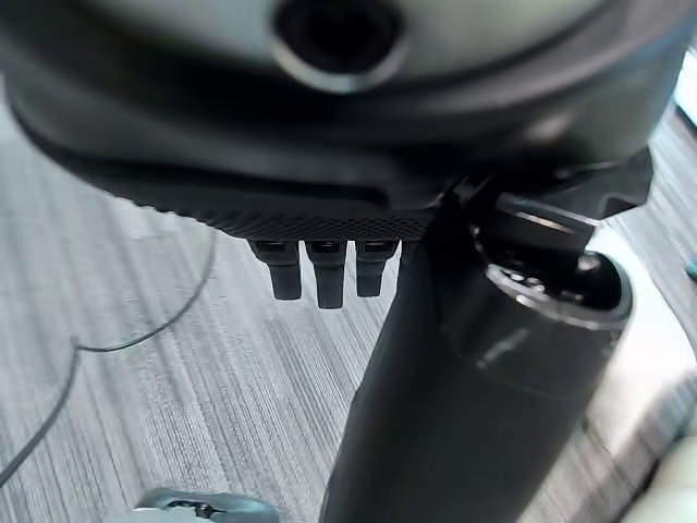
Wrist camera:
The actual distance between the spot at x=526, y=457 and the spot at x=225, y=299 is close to 74 cm.
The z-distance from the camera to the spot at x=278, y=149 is 6 cm.
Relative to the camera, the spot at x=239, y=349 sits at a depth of 69 cm.
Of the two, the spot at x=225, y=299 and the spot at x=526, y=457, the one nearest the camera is the spot at x=526, y=457.
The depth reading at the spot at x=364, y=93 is 5 cm.
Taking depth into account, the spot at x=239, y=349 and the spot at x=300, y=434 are 21 cm apart.
